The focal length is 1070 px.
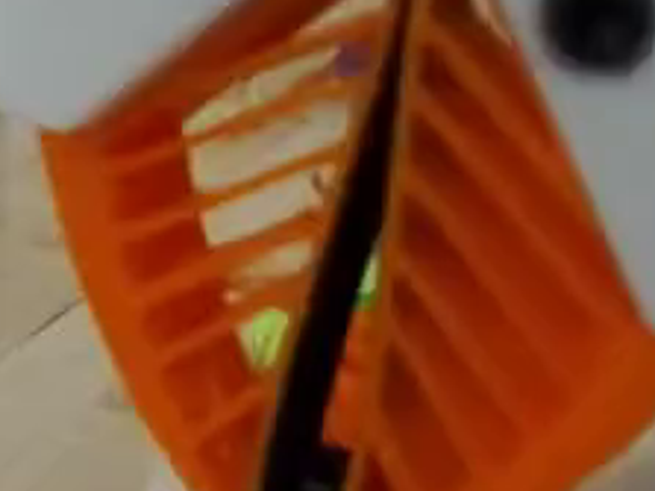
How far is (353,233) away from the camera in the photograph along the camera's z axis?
0.139m

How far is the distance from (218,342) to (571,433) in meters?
0.054

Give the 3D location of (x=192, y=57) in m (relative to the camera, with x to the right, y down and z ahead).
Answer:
(-0.016, -0.023, 0.135)

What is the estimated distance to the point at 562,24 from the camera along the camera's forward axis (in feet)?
0.364

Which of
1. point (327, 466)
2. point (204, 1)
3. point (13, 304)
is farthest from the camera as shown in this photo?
point (13, 304)

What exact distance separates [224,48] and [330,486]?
6.3 centimetres

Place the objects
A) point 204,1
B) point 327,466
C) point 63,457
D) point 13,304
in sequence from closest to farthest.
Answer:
point 204,1 → point 327,466 → point 63,457 → point 13,304

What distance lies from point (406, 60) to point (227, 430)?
0.060 m

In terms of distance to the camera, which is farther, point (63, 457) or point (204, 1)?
point (63, 457)

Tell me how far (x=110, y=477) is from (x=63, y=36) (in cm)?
26.5

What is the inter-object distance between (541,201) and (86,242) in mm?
63

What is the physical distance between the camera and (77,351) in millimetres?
428

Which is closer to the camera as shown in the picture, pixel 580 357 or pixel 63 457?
pixel 580 357

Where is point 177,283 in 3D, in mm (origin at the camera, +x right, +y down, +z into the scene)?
(-20, 5, 152)

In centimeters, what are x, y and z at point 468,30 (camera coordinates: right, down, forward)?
(1.7, -2.5, 12.4)

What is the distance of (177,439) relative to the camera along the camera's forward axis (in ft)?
0.506

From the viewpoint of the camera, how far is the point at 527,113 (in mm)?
122

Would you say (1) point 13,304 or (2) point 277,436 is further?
(1) point 13,304

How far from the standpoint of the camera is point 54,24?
134 mm

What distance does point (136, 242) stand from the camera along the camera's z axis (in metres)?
0.149

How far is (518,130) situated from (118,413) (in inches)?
11.95

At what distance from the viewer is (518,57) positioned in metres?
0.118

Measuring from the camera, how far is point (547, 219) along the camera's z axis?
124 mm
